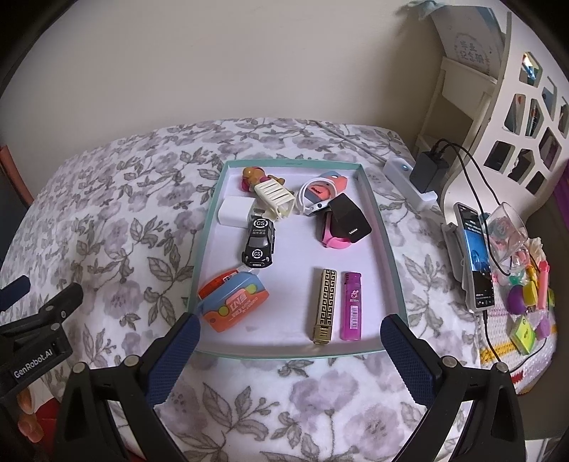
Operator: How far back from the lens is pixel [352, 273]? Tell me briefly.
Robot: Looks like 9.8 inches.
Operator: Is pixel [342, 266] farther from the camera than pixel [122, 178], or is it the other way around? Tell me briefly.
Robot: Pixel [122, 178] is the farther one.
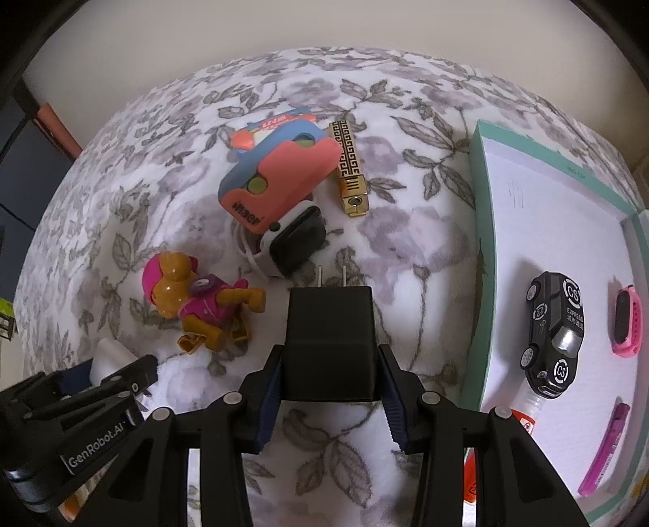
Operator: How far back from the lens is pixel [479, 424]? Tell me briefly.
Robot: Looks like 2.5 inches.
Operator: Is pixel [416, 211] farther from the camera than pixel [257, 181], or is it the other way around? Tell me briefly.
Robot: Pixel [416, 211] is the farther one.
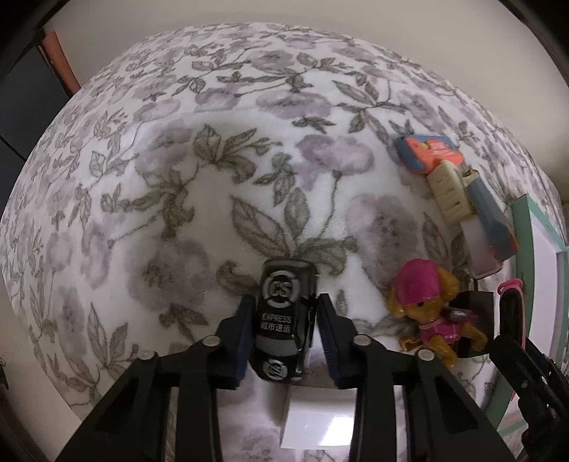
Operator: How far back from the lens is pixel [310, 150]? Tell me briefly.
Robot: Looks like 6.6 inches.
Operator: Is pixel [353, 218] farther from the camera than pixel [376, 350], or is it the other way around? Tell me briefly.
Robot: Pixel [353, 218] is the farther one.
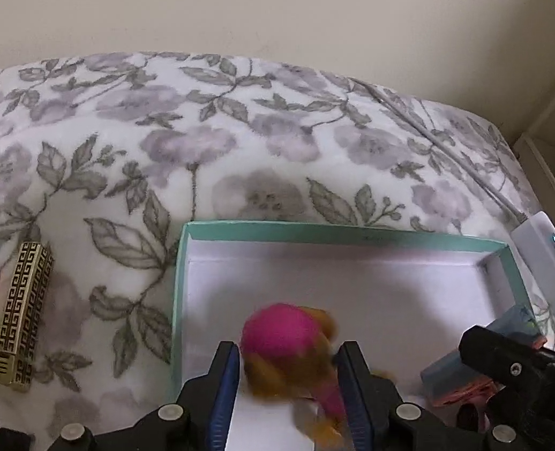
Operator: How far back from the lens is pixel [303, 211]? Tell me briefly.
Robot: Looks like 8.7 inches.
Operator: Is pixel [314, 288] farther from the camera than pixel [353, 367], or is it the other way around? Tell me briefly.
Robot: Pixel [314, 288] is the farther one.
